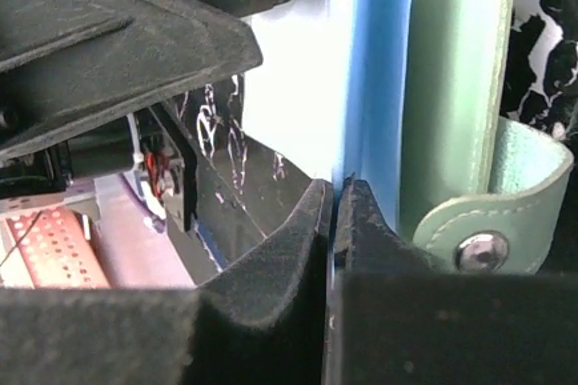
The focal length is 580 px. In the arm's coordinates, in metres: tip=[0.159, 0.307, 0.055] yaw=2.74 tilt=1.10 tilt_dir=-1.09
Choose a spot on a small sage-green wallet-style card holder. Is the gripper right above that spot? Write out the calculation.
Small sage-green wallet-style card holder: at (482, 169)
Spot straight below the gripper: (455, 161)
Error right in the image ≈ 0.030 m
Error up in the image ≈ 0.011 m
Image right, in the arm's axes = (cos(yaw), sin(yaw)) = (cos(2.74), sin(2.74)) = (-0.920, 0.391)
Image up, in the arm's axes = (-sin(yaw), cos(yaw)) = (-0.391, -0.920)
Move = error right · image right + error up · image up = 0.030 · (-0.920, 0.391) + 0.011 · (-0.391, -0.920) = (-0.032, 0.002) m
Target = tip + move = (0.159, 0.307) + (-0.032, 0.002) = (0.127, 0.309) m
Distance to move = √((-0.032)² + 0.002²) = 0.032 m
Lined up (within 0.02 m)? 0.032 ≥ 0.02, so no
